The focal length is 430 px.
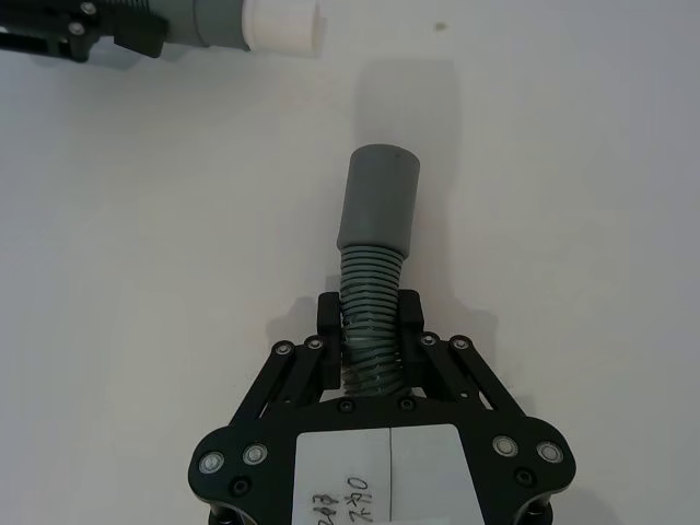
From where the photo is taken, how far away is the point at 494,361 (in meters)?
0.156

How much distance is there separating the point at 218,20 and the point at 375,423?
6.10 inches

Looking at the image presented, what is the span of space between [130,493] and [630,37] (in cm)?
25.9

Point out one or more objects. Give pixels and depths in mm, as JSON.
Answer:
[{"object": "ribbed hose", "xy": [371, 287], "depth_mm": 160}, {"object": "plain cuff", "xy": [382, 201], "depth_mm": 163}]

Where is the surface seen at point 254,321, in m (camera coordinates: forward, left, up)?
(0.163, 0.037, -0.022)

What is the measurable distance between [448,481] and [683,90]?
0.170m

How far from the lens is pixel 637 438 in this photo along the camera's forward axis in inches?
5.79

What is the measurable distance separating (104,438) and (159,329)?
1.75 inches

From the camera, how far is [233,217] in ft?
0.552

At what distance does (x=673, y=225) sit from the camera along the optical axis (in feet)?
0.512

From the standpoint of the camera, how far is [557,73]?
168mm

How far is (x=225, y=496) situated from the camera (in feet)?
0.311

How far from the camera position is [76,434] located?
0.160 metres

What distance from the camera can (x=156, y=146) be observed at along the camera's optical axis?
0.175 m

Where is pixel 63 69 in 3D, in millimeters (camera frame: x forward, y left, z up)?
(183, 124, 83)
